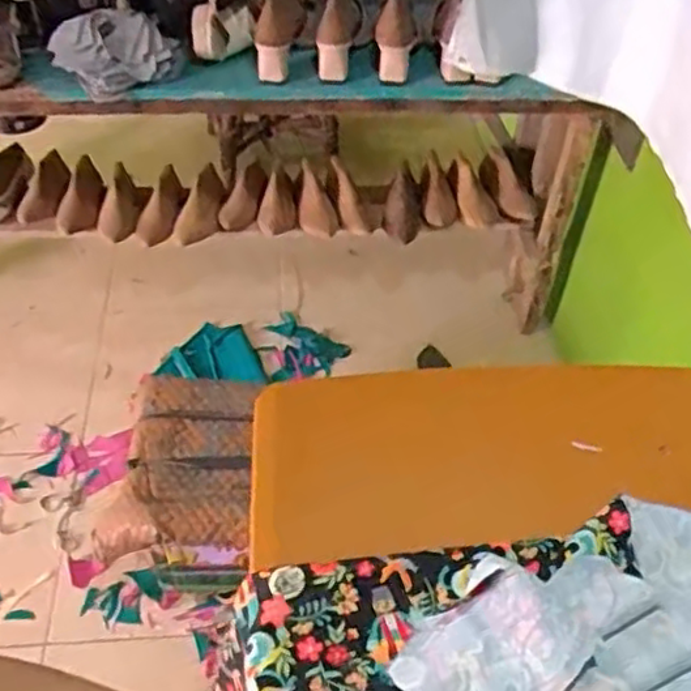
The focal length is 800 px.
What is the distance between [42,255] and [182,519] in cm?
100.6

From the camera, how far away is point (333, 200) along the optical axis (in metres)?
1.729

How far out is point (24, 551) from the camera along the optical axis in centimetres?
140.0

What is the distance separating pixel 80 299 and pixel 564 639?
145.2 cm

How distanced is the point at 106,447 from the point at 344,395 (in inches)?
37.02

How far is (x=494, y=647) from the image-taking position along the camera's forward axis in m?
0.583

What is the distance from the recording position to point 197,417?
1.298 metres

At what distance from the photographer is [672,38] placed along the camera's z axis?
4.209ft

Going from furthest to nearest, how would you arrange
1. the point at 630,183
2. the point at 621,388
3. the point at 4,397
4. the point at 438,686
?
1. the point at 4,397
2. the point at 630,183
3. the point at 621,388
4. the point at 438,686

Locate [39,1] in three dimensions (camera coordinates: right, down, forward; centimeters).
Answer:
(-49.9, -55.9, 137.4)

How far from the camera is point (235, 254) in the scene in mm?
1732

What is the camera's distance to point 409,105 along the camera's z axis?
1393 mm

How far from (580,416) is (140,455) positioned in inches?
29.32

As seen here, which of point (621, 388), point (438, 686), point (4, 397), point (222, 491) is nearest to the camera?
point (438, 686)

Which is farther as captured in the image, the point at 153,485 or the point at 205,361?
the point at 205,361

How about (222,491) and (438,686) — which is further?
(222,491)

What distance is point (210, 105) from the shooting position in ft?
4.547

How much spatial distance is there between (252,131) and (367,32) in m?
0.799

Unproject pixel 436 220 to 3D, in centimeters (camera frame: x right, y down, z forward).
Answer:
(19.5, -26.5, 173.5)

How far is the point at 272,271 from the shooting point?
178.3cm

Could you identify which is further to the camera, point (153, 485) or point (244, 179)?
point (244, 179)

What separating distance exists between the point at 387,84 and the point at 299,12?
227 mm

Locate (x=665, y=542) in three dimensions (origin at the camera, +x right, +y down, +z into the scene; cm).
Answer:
(26.8, 16.5, 65.8)
